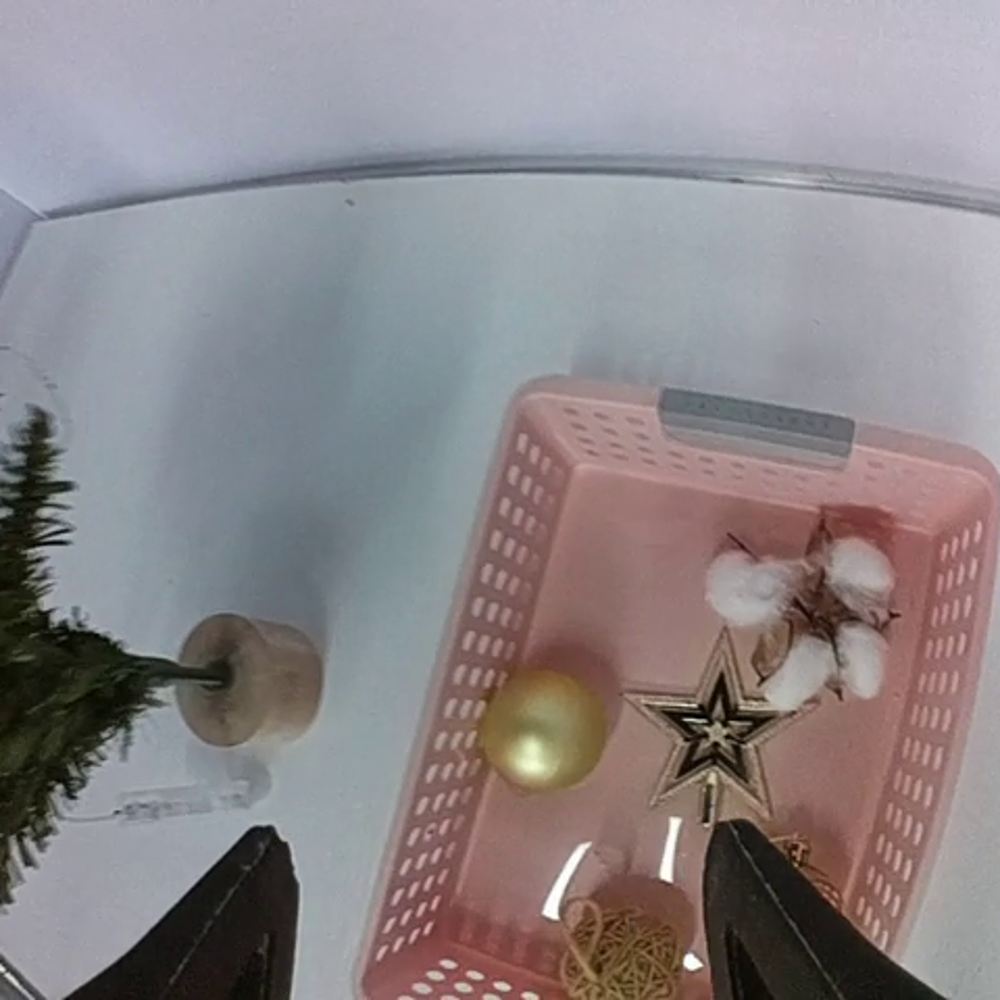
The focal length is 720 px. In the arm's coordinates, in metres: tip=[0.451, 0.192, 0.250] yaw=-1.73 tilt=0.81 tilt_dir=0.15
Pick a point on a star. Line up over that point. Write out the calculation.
Star: at (711, 734)
Spot straight below the gripper: (666, 757)
Error right in the image: about 0.022 m
Error up in the image: about 0.011 m
Image right, in the arm's axes = (cos(yaw), sin(yaw)) = (cos(-1.73), sin(-1.73)) = (-0.159, -0.987)
Image up, in the arm's axes = (-sin(yaw), cos(yaw)) = (0.987, -0.159)
Move = error right * image right + error up * image up = 0.022 * (-0.159, -0.987) + 0.011 * (0.987, -0.159) = (0.007, -0.023) m
New position = tip + move = (0.451, 0.192) + (0.007, -0.023) = (0.458, 0.169) m
Distance to move = sqrt(0.007^2 + (-0.023)^2) = 0.024 m
Lined up already (within 0.02 m)? 0.024 >= 0.02, so no
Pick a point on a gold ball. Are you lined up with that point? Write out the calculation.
Gold ball: at (542, 726)
Spot straight below the gripper: (666, 757)
Error right in the image: about -0.050 m
Error up in the image: about 0.019 m
Image right, in the arm's axes = (cos(yaw), sin(yaw)) = (cos(-1.73), sin(-1.73)) = (-0.159, -0.987)
Image up, in the arm's axes = (-sin(yaw), cos(yaw)) = (0.987, -0.159)
Move = error right * image right + error up * image up = -0.050 * (-0.159, -0.987) + 0.019 * (0.987, -0.159) = (0.027, 0.046) m
New position = tip + move = (0.451, 0.192) + (0.027, 0.046) = (0.478, 0.238) m
Distance to move = sqrt(0.027^2 + 0.046^2) = 0.053 m
Lined up (within 0.02 m)? 0.053 >= 0.02, so no
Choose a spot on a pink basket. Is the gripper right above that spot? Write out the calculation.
Pink basket: at (488, 626)
Spot straight below the gripper: (666, 757)
Error right in the image: about -0.071 m
Error up in the image: about 0.064 m
Image right, in the arm's axes = (cos(yaw), sin(yaw)) = (cos(-1.73), sin(-1.73)) = (-0.159, -0.987)
Image up, in the arm's axes = (-sin(yaw), cos(yaw)) = (0.987, -0.159)
Move = error right * image right + error up * image up = -0.071 * (-0.159, -0.987) + 0.064 * (0.987, -0.159) = (0.074, 0.060) m
New position = tip + move = (0.451, 0.192) + (0.074, 0.060) = (0.525, 0.252) m
Distance to move = sqrt(0.074^2 + 0.060^2) = 0.095 m
Lined up (within 0.02 m)? 0.095 >= 0.02, so no
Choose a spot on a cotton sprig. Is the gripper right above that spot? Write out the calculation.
Cotton sprig: at (801, 615)
Spot straight below the gripper: (666, 757)
Error right in the image: about 0.067 m
Error up in the image: about 0.061 m
Image right, in the arm's axes = (cos(yaw), sin(yaw)) = (cos(-1.73), sin(-1.73)) = (-0.159, -0.987)
Image up, in the arm's axes = (-sin(yaw), cos(yaw)) = (0.987, -0.159)
Move = error right * image right + error up * image up = 0.067 * (-0.159, -0.987) + 0.061 * (0.987, -0.159) = (0.050, -0.076) m
New position = tip + move = (0.451, 0.192) + (0.050, -0.076) = (0.501, 0.116) m
Distance to move = sqrt(0.050^2 + (-0.076)^2) = 0.091 m
Lined up (within 0.02 m)? 0.091 >= 0.02, so no
